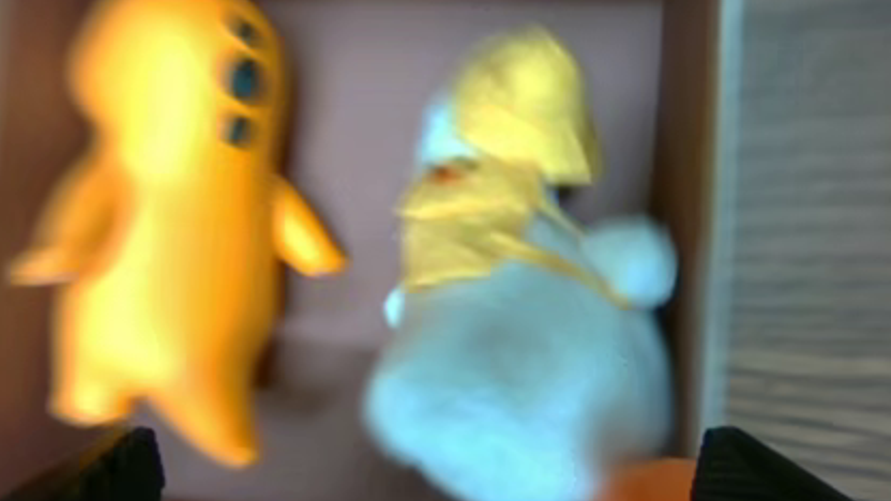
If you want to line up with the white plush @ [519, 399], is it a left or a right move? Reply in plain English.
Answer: Right.
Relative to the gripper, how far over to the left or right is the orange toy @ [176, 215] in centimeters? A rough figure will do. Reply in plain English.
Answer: 7cm left, more or less.
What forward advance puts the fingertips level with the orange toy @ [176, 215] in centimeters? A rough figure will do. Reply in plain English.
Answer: About 11cm.
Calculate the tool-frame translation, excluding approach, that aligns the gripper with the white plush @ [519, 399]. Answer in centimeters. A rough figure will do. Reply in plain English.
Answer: It's 2cm right and 4cm down.
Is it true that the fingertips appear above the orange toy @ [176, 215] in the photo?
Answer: No.
